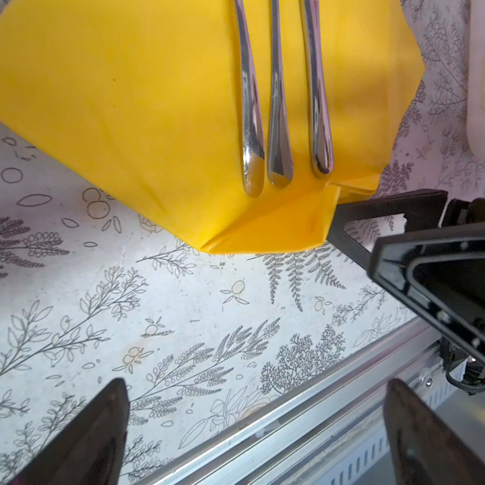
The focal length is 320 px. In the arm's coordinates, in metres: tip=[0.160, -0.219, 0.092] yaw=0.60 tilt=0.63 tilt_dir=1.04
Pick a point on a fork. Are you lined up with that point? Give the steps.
Fork: at (253, 160)
Spot straight below the gripper: (161, 287)
Error right in the image ≈ 0.051 m
Error up in the image ≈ 0.058 m
Image right, in the arm's axes = (cos(yaw), sin(yaw)) = (cos(0.60), sin(0.60)) = (0.825, 0.565)
Image up, in the arm's axes = (-sin(yaw), cos(yaw)) = (-0.565, 0.825)
Move = error right × image right + error up × image up = 0.051 × (0.825, 0.565) + 0.058 × (-0.565, 0.825) = (0.009, 0.077) m
Goal = tip + move = (0.160, -0.219) + (0.009, 0.077) = (0.169, -0.142) m
Distance to move = √(0.009² + 0.077²) = 0.078 m
Lined up (within 0.02 m)? 0.078 ≥ 0.02, so no
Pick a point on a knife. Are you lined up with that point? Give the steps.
Knife: at (307, 8)
Spot straight below the gripper: (161, 287)
Error right in the image ≈ 0.085 m
Error up in the image ≈ 0.133 m
Image right, in the arm's axes = (cos(yaw), sin(yaw)) = (cos(0.60), sin(0.60)) = (0.825, 0.565)
Image up, in the arm's axes = (-sin(yaw), cos(yaw)) = (-0.565, 0.825)
Move = error right × image right + error up × image up = 0.085 × (0.825, 0.565) + 0.133 × (-0.565, 0.825) = (-0.005, 0.158) m
Goal = tip + move = (0.160, -0.219) + (-0.005, 0.158) = (0.155, -0.061) m
Distance to move = √((-0.005)² + 0.158²) = 0.158 m
Lined up (within 0.02 m)? 0.158 ≥ 0.02, so no
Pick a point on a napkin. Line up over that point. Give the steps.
Napkin: at (103, 64)
Spot straight below the gripper: (161, 287)
Error right in the image ≈ -0.019 m
Error up in the image ≈ 0.096 m
Image right, in the arm's axes = (cos(yaw), sin(yaw)) = (cos(0.60), sin(0.60)) = (0.825, 0.565)
Image up, in the arm's axes = (-sin(yaw), cos(yaw)) = (-0.565, 0.825)
Move = error right × image right + error up × image up = -0.019 × (0.825, 0.565) + 0.096 × (-0.565, 0.825) = (-0.070, 0.068) m
Goal = tip + move = (0.160, -0.219) + (-0.070, 0.068) = (0.090, -0.151) m
Distance to move = √((-0.070)² + 0.068²) = 0.098 m
Lined up before the move (within 0.02 m)? 0.098 ≥ 0.02, so no
